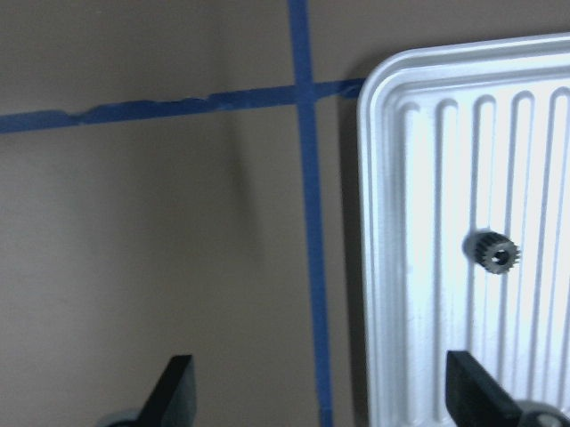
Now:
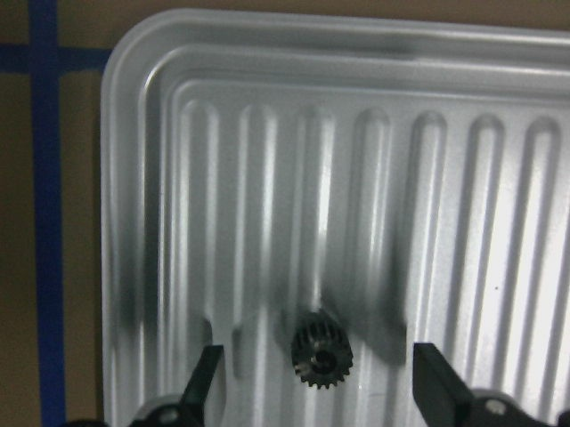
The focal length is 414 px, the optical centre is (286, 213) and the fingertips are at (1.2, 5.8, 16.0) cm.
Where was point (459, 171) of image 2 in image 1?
out of view
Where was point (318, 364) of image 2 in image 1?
[496, 259]
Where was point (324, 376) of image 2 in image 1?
[501, 266]
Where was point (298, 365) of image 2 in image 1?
[484, 261]
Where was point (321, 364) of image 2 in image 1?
[499, 259]
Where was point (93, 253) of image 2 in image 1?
[342, 215]
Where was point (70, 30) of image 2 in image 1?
[320, 71]
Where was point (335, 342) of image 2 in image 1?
[508, 244]
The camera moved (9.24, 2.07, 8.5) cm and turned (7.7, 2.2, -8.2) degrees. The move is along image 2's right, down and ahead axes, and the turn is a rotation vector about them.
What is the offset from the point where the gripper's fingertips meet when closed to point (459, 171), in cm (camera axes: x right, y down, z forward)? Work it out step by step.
Match in image 1: out of view, so can't triangulate
Estimated depth ≈ 14.9 cm
Right of the camera = (x − centre x) × depth / focal length = (459 − 286) × 14.9 / 414 = 6.2 cm
Down from the camera = (y − centre y) × depth / focal length = (171 − 213) × 14.9 / 414 = -1.5 cm
Offset = (right, down, depth) − fingertips = (6.2, -1.5, 14.9) − (1.2, 5.8, 16.0) = (5.0, -7.3, -1.1) cm
Would closing now pinch that exact spot? no
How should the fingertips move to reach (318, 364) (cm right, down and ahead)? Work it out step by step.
Match in image 1: (496, 259)
Lens distortion: small
Corrected for the turn = (496, 259) rotated by (-7.7, -2.2, 8.2) degrees = (469, 344)
Disparity in x = 469 − 318 = 151 px
Pixels from centre = 469 − 286 = 183 px
Depth = (focal length × move right − pixels from centre × move ahead) / disparity = (414 × 9.24 − 183 × 8.5) / 151 = (3825.36 − 1555.5) / 151 = 2269.86 / 151 = 15.0 cm
Right of the camera = (x − centre x) × depth / focal length = (318 − 286) × 15.0 / 414 = 1.2 cm
Down from the camera = (y − centre y) × depth / focal length = (364 − 213) × 15.0 / 414 = 5.5 cm
Offset = (right, down, depth) − fingertips = (1.2, 5.5, 15.0) − (1.2, 5.8, 16.0) = (0.0, -0.3, -1.0) cm
Would closing now pinch that exact spot? yes
